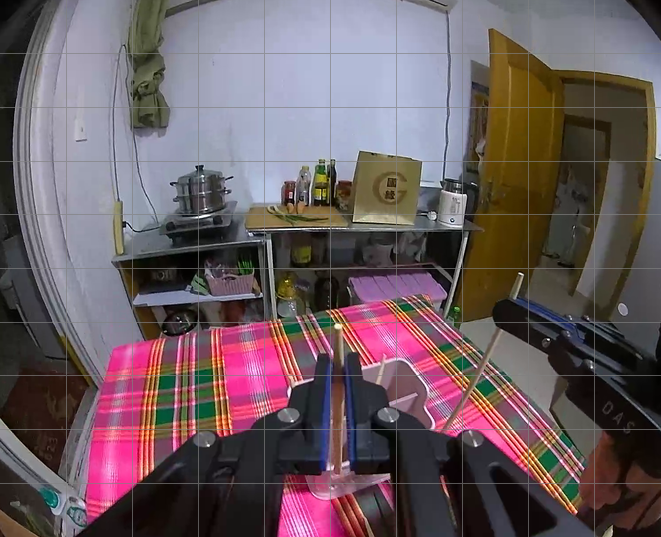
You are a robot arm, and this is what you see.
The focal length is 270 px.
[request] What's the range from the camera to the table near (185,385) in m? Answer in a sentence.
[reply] That's 0.40 m.
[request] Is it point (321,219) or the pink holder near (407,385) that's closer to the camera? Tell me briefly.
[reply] The pink holder near (407,385), by the look of it.
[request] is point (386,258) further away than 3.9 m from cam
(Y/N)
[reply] N
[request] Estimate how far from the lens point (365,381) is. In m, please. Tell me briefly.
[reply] Looks like 0.10 m.
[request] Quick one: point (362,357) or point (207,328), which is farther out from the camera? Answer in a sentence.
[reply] That would be point (207,328).
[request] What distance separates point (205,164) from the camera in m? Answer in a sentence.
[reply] It's roughly 1.32 m from the lens.
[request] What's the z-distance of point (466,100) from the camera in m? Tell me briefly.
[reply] Estimated at 1.41 m.
